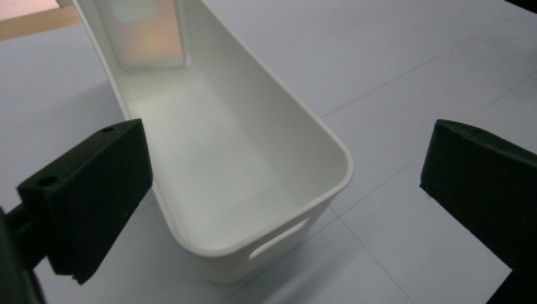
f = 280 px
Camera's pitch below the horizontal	54°
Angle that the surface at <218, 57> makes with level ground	88°
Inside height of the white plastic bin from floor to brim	94 millimetres
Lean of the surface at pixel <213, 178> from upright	90°
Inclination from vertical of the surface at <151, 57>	3°
